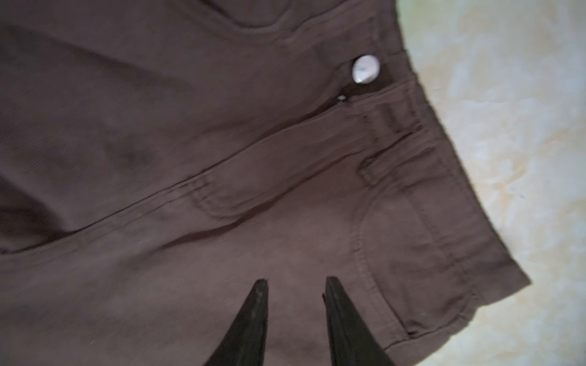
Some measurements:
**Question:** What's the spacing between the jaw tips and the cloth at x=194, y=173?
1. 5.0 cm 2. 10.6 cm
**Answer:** 2. 10.6 cm

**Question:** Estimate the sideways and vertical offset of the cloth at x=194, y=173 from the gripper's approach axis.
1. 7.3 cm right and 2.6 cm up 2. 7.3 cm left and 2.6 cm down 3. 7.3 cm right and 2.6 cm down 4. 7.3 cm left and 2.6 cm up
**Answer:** 4. 7.3 cm left and 2.6 cm up

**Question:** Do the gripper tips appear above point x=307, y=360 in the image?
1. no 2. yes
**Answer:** 2. yes

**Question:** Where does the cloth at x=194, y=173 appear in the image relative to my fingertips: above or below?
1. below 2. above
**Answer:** 2. above

